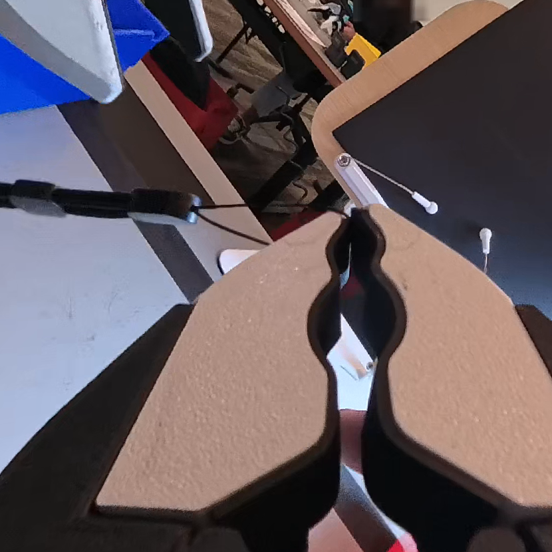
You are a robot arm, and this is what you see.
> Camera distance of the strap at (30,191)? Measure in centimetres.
15.7 cm
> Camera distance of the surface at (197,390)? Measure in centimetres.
8.2 cm
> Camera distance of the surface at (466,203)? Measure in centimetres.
45.8 cm
